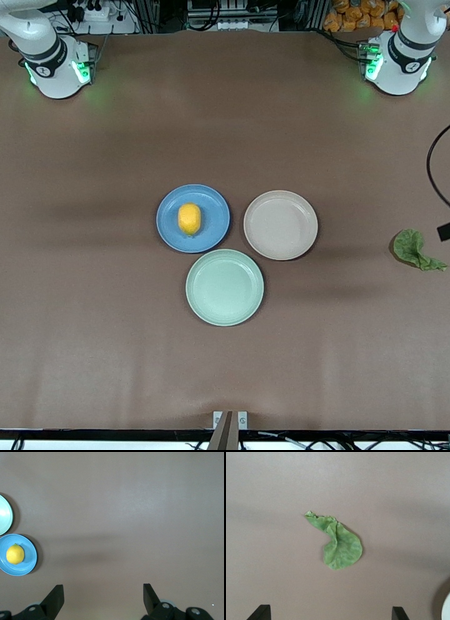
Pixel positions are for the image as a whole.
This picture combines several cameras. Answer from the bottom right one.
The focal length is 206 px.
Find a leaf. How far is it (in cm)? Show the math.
Pixel: (339, 546)
Edge pixels: (327, 516), (348, 566)
Span in pixels = sqrt((348 - 327)^2 + (566 - 516)^2) = 54 px
True span ≈ 12.0 cm
Depth = focal length * true span / span in pixels = 206 * 12.0 / 54 = 45.8 cm
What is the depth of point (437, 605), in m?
0.472
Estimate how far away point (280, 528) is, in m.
0.464
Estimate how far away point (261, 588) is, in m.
0.511
